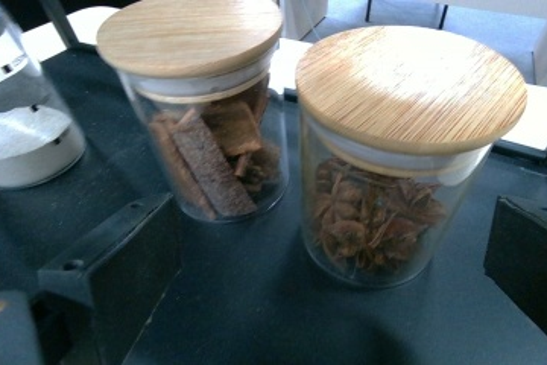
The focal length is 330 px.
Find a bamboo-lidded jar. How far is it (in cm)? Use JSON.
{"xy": [414, 95], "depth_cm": 9.3}
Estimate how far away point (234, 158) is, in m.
0.142
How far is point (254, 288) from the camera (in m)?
0.144
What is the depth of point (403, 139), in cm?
8.1
